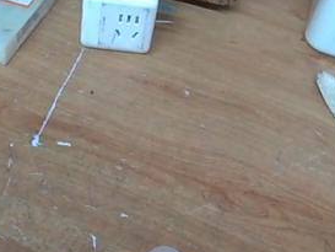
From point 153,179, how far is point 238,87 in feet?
0.408

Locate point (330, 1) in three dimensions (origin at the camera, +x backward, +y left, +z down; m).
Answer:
(-0.414, -0.138, -0.105)

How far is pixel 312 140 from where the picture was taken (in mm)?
372

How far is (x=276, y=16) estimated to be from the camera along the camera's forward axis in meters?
0.481

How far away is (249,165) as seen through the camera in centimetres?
34.3

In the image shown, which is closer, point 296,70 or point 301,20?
point 296,70

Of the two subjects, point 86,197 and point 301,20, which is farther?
point 301,20

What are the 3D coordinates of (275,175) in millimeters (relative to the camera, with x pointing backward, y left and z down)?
(-341, -76, 35)

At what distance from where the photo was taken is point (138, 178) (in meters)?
0.316

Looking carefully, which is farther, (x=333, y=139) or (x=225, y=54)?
(x=225, y=54)

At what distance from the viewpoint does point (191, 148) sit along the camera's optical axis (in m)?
0.344

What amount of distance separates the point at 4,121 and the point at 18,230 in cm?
8.8

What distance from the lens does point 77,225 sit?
0.284m

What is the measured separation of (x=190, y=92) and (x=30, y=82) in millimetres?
125

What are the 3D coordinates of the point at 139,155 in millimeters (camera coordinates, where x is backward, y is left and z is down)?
(-329, 20, 21)

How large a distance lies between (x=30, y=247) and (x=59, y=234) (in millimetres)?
19

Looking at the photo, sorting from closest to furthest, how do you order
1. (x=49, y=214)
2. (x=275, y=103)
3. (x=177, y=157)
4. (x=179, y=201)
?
(x=49, y=214)
(x=179, y=201)
(x=177, y=157)
(x=275, y=103)

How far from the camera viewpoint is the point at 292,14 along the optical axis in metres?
0.490

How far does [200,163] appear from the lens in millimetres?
335

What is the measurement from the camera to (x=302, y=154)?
0.360m

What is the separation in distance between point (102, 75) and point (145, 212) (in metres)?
0.128

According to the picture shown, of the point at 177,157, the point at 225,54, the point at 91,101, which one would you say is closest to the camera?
the point at 177,157

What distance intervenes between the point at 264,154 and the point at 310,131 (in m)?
0.051
